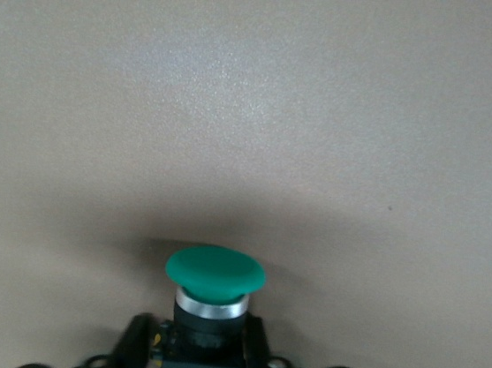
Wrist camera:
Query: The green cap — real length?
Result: 37 millimeters
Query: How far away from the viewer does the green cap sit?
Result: 125 millimeters
